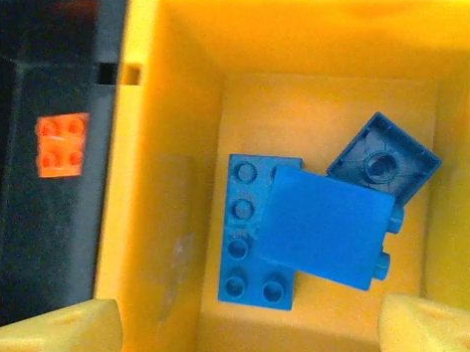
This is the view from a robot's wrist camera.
(1) Suppose the orange-red brick at pixel [62, 143] gets flicked horizontally so it leaves the picture as soon as possible. Does it go left or right?
Solution: Left
(2) After a horizontal flip (left swapped with right), which half of the image would the orange-red brick at pixel [62, 143] be in, left or right?
Solution: Right
(3) If the image were mirrored left to right before planning, on which side, left or right, would the blue brick at pixel [330, 228] appear?
Solution: Left
(4) If a depth cutoff kept only the closer of the orange-red brick at pixel [62, 143] and the blue brick at pixel [330, 228], would the orange-red brick at pixel [62, 143] be kept?
Solution: No
